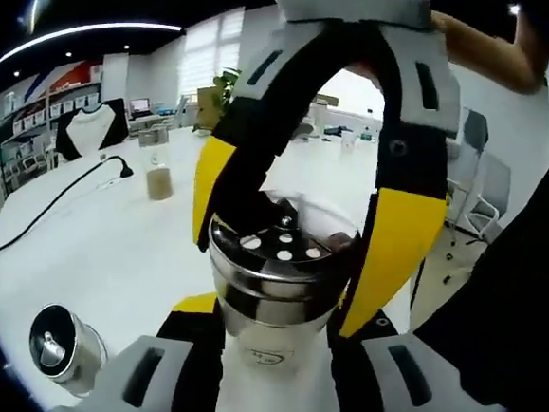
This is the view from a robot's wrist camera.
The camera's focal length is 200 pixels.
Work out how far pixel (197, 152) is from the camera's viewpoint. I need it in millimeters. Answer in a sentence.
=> The camera sees pixel (197, 152) at a depth of 607 millimeters.
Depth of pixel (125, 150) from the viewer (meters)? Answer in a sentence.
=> Pixel (125, 150) has a depth from the camera of 0.634 meters.
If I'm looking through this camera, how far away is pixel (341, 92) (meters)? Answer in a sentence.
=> Pixel (341, 92) is at a depth of 2.003 meters.
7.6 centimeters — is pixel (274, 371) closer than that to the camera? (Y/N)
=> N
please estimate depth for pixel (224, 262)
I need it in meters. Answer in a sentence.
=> From the viewpoint of this photo, pixel (224, 262) is 0.060 meters away.
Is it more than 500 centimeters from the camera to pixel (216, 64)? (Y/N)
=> N
